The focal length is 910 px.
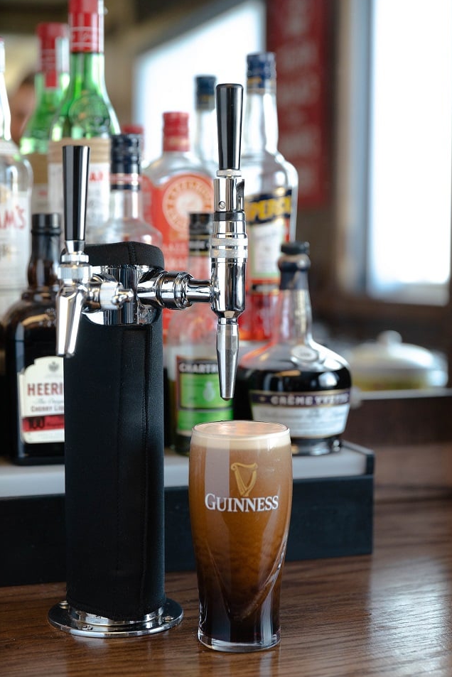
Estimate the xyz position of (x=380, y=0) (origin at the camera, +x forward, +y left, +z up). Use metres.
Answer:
(2.75, -0.47, 1.02)

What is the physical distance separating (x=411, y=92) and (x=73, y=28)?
1949mm

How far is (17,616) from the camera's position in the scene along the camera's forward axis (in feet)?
2.43

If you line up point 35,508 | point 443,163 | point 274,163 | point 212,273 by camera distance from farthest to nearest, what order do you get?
point 443,163 → point 274,163 → point 35,508 → point 212,273

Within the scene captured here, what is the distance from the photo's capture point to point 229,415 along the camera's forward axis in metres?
0.91

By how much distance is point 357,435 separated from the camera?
3.64ft

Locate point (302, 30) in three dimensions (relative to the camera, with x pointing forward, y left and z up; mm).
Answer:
(2820, -236, 952)

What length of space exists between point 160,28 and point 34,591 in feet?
5.40

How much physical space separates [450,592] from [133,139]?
49cm

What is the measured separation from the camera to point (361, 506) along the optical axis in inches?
36.2

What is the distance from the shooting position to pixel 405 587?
2.70 ft

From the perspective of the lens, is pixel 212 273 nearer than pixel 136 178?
Yes

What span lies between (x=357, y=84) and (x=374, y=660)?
2.42 m

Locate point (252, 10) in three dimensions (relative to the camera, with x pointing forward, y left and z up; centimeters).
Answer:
(260, -8, 93)

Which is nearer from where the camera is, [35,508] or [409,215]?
[35,508]

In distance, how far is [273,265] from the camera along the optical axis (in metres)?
1.03

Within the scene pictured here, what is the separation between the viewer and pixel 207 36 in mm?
2078

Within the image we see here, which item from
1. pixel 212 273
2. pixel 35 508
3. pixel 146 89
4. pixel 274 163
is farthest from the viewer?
pixel 146 89

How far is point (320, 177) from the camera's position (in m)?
2.93

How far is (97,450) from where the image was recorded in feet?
2.23

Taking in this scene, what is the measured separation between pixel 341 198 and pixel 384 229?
6.7 inches

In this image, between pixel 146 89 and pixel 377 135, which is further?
pixel 377 135

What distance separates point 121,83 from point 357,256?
1.21 m
